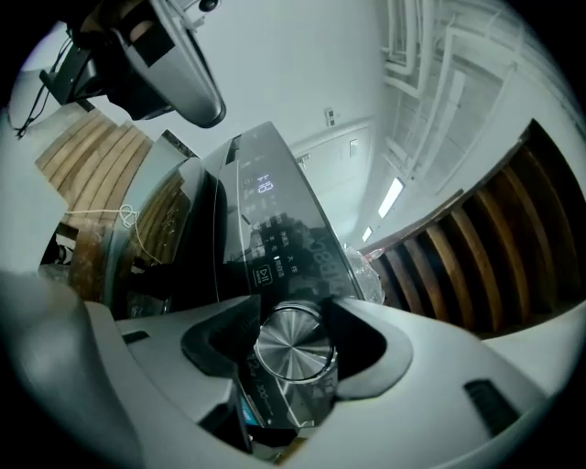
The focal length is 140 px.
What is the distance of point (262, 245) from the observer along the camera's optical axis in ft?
0.449

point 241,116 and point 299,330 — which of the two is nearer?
point 299,330

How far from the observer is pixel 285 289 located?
113 mm

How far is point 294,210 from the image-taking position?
145 mm

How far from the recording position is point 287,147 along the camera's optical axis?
21.2cm

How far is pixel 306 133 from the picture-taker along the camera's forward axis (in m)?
1.340

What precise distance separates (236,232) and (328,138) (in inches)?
70.60

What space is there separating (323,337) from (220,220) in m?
0.172

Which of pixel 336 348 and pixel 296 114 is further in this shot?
pixel 296 114

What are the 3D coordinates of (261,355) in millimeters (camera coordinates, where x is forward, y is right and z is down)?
(88, -26, 100)

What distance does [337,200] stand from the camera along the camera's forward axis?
106.96 inches

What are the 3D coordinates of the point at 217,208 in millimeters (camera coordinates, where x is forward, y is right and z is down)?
(181, -109, -33)

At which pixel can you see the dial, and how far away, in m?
(288, 347), 0.082 m

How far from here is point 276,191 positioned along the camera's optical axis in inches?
6.47

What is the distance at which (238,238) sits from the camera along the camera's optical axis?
148mm

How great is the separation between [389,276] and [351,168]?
5.536 ft

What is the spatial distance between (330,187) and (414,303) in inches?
81.54

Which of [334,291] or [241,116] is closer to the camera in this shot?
[334,291]
